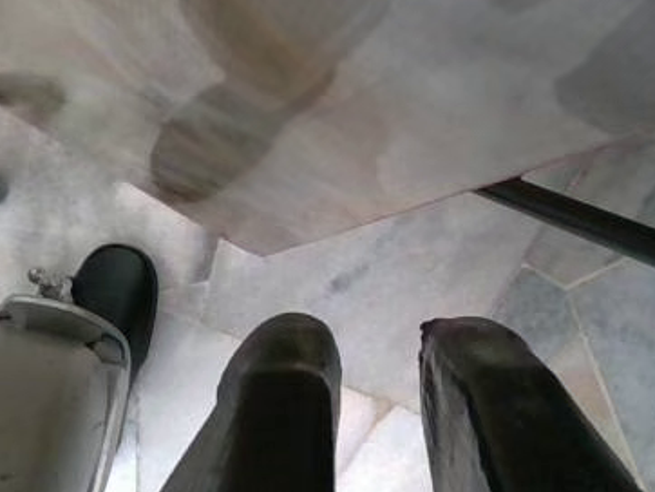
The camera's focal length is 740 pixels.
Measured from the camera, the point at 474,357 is eight centimetres away.
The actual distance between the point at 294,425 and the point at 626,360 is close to seventy centimetres.
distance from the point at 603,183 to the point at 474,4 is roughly sixty-five centimetres
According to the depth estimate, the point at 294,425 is seven centimetres from the camera.
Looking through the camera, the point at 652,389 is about seventy centimetres away.
